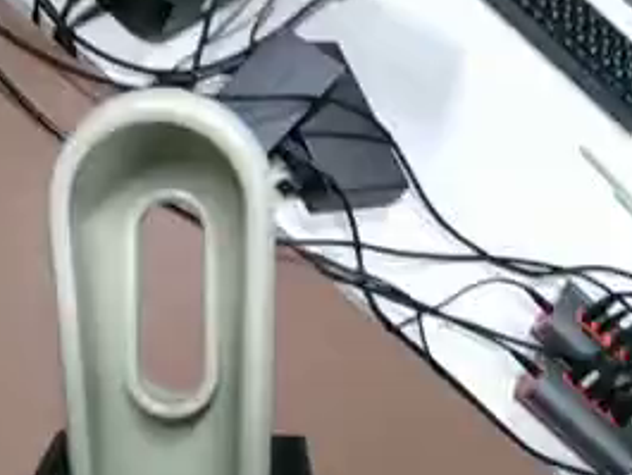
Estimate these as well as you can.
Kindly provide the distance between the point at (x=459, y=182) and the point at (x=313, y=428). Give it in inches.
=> 11.9 in
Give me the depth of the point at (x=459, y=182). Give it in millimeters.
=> 820 mm
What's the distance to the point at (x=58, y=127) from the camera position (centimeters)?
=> 62.9 cm
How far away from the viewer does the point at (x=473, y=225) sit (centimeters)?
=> 79.6 cm
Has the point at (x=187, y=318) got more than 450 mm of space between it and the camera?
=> yes
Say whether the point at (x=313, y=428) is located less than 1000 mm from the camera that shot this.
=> yes
